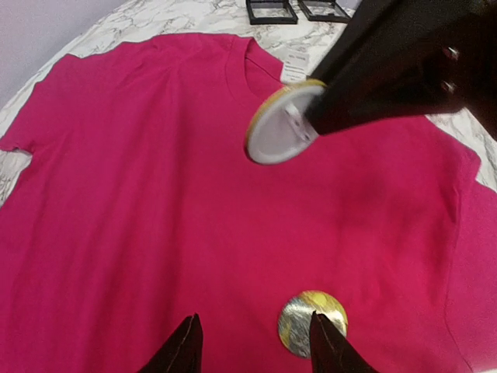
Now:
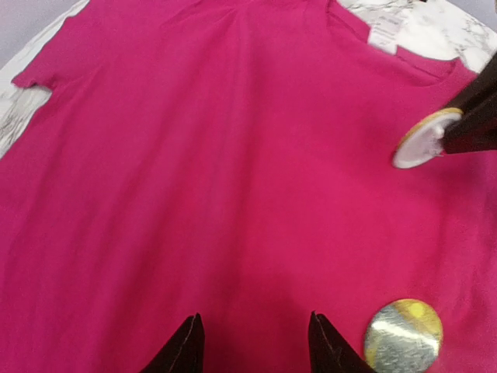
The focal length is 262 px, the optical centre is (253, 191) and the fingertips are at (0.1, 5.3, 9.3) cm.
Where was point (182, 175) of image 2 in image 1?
[134, 215]
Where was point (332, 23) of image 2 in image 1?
[250, 69]
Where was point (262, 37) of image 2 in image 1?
[191, 92]
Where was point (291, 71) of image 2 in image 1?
[212, 121]
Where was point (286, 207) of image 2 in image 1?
[209, 230]
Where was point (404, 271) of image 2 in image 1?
[306, 269]
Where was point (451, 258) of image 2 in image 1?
[349, 257]
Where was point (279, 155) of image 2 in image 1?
[202, 191]
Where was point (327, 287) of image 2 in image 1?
[244, 288]
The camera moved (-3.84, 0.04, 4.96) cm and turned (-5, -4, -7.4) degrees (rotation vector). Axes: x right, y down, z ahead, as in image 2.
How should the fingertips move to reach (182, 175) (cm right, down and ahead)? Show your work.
In image 1: (134, 215)
Lens distortion: too large to triangulate
Depth ≈ 14.0 cm
Right of the camera = (x − centre x) × depth ÷ focal length = (182 − 253) × 14.0 ÷ 262 = -3.8 cm
Down from the camera = (y − centre y) × depth ÷ focal length = (175 − 191) × 14.0 ÷ 262 = -0.9 cm
Offset = (right, down, depth) − fingertips = (-3.8, -0.9, 14.0) − (0.1, 5.3, 9.3) = (-3.9, -6.2, 4.7) cm
Would the fingertips close on that exact spot? no
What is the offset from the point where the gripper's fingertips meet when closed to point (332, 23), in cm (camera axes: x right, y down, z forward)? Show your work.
In image 1: (250, 69)
Lens distortion: too large to triangulate
Depth ≈ 19.1 cm
Right of the camera ≈ 7.0 cm
Down from the camera ≈ -14.8 cm
Offset = (right, down, depth) − fingertips = (7.0, -14.8, 19.1) − (0.1, 5.3, 9.3) = (6.9, -20.1, 9.8) cm
Would the fingertips close on that exact spot? no
